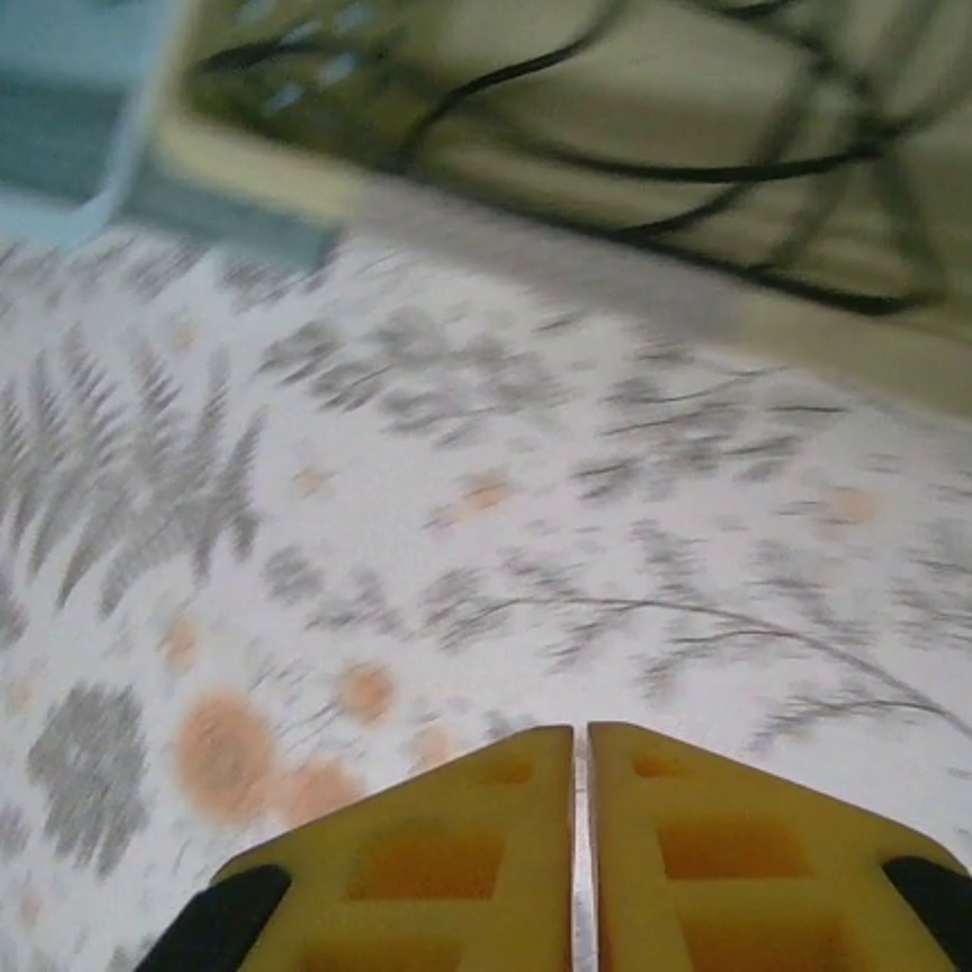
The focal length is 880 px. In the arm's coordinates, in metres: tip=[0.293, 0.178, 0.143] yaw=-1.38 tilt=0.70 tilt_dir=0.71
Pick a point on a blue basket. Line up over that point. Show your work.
Blue basket: pixel (10, 19)
Where the gripper would land: (783, 653)
Offset right in the picture ≈ -0.287 m
Offset up in the picture ≈ 0.240 m
Picture right, in the arm's axes = (cos(yaw), sin(yaw)) = (cos(-1.38), sin(-1.38)) = (0.190, -0.982)
Picture up, in the arm's axes = (-sin(yaw), cos(yaw)) = (0.982, 0.190)
Move = offset right × picture right + offset up × picture up = -0.287 × (0.190, -0.982) + 0.240 × (0.982, 0.190) = (0.181, 0.327) m
Target = tip + move = (0.293, 0.178) + (0.181, 0.327) = (0.474, 0.505) m
Length of the move = √(0.181² + 0.327²) = 0.374 m
Already lined up (within 0.02 m)? 0.374 ≥ 0.02, so no
